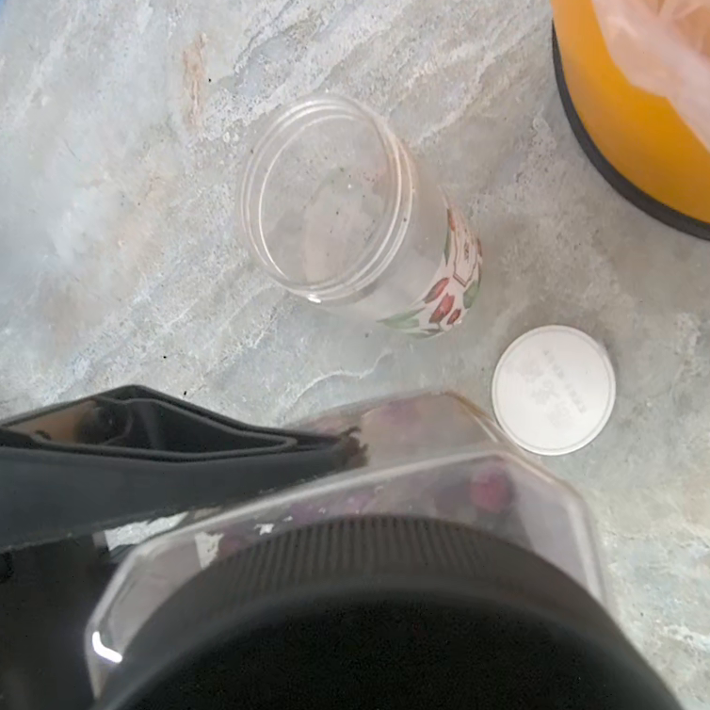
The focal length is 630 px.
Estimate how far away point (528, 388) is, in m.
0.340
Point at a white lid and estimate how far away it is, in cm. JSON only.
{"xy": [552, 380], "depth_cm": 33.4}
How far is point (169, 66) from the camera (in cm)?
42.4
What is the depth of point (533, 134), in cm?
34.1
